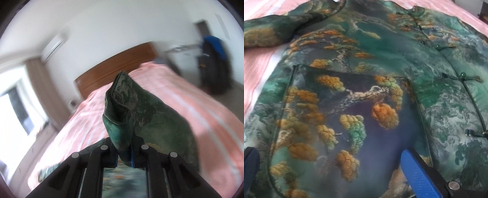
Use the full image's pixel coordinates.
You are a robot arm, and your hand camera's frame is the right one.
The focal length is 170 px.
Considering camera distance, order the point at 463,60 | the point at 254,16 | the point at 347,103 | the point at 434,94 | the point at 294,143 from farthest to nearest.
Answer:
1. the point at 254,16
2. the point at 463,60
3. the point at 434,94
4. the point at 347,103
5. the point at 294,143

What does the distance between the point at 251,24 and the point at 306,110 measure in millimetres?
277

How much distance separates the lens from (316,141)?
0.136 meters

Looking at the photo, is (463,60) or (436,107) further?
(463,60)

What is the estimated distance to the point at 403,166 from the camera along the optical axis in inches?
4.33

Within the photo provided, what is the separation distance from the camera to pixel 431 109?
183 mm

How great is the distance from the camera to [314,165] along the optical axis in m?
0.123

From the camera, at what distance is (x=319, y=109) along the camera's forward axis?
0.156 meters

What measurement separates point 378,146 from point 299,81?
105mm

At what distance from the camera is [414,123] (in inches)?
6.42

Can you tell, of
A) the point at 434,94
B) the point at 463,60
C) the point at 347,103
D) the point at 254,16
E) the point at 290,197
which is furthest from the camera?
the point at 254,16

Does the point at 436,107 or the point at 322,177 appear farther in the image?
the point at 436,107

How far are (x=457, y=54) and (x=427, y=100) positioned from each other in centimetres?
16.9

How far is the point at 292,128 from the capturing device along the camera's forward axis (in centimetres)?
13.7

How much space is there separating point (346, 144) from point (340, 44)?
6.33 inches

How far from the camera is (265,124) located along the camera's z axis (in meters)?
0.133

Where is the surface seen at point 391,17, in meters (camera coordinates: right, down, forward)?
(0.072, -0.205, 0.400)

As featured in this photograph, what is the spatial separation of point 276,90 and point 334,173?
10.5 centimetres

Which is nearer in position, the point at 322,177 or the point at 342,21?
the point at 322,177

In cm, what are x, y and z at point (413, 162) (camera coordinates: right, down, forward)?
(3.1, 3.8, 9.8)

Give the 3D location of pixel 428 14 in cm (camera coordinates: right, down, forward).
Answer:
(21.2, -26.5, 47.7)

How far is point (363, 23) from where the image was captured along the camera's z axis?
323mm

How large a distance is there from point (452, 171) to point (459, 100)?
0.095 m
